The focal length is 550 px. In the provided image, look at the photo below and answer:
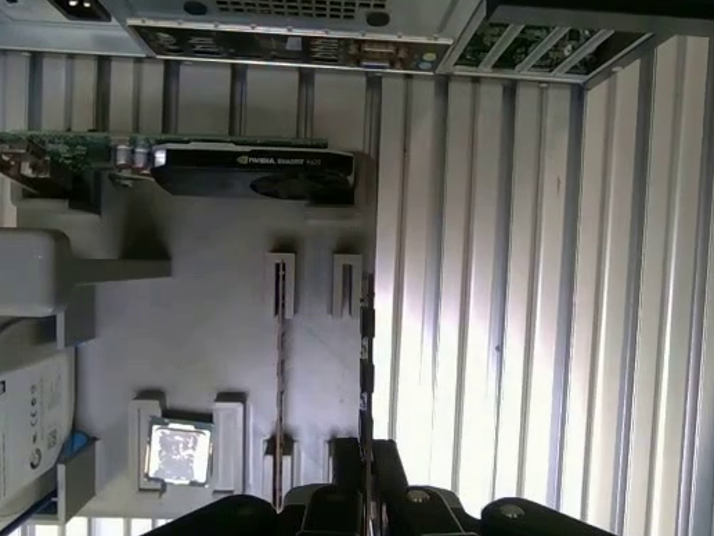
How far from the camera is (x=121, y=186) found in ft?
0.987

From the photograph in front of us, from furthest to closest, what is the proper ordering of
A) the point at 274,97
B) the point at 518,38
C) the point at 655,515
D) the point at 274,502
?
the point at 655,515 > the point at 274,97 > the point at 274,502 > the point at 518,38

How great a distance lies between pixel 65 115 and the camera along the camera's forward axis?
0.306m

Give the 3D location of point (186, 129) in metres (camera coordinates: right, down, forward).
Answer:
(-0.098, -0.079, 0.310)

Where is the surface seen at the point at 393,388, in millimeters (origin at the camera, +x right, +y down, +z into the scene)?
(21, 71, 320)

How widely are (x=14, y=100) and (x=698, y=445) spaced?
0.451 m

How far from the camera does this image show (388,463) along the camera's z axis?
0.148m

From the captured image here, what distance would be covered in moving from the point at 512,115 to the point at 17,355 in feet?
0.951

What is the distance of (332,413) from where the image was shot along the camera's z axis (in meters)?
0.314

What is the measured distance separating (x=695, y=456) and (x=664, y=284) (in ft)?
0.348

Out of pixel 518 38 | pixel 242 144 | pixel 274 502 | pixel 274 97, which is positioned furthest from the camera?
pixel 274 97

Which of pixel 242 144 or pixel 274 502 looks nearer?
pixel 242 144

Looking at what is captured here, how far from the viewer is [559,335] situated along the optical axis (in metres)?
0.327

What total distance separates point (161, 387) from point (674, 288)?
1.005 feet

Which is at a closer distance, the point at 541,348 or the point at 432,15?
the point at 432,15

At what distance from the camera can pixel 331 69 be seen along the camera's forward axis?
314 millimetres

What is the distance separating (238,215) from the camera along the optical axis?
12.12 inches

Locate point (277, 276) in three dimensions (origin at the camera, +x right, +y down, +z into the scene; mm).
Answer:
(-44, 5, 301)

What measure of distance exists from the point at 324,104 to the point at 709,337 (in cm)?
26.6

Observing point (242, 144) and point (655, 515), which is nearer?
point (242, 144)

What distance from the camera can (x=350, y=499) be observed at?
11.7cm

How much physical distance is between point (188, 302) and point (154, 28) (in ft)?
0.469

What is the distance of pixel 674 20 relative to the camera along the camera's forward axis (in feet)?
0.638
